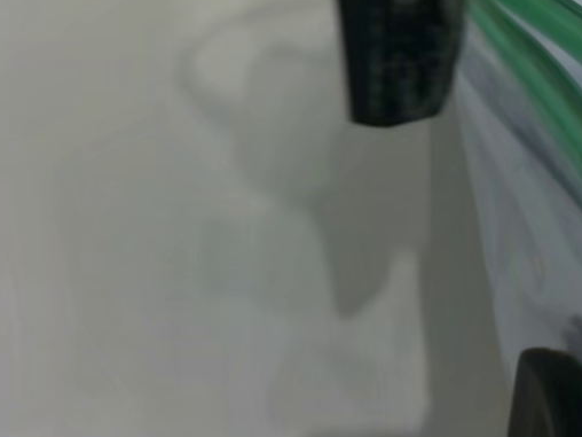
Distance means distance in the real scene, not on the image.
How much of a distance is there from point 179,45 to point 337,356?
12.5 cm

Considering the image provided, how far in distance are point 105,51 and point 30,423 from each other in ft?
0.427

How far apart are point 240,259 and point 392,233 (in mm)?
49

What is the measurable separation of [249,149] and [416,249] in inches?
2.58

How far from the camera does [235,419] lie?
0.683ft

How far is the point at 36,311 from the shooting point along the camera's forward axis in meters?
0.227

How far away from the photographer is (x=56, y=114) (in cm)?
25.1

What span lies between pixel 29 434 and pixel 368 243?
0.388ft

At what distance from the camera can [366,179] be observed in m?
0.229

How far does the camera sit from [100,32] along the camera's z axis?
10.25 inches

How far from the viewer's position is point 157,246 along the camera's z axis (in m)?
0.230

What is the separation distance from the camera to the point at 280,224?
0.227m

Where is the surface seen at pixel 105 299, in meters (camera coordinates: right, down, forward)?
(-0.059, 0.026, 0.226)

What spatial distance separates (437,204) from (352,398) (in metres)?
0.067

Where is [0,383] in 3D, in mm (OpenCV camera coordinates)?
(-90, 51, 220)

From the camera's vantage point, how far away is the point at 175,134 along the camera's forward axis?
0.798 ft

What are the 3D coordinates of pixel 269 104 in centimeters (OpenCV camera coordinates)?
(-0.7, -3.9, 24.3)

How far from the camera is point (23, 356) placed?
0.730 ft
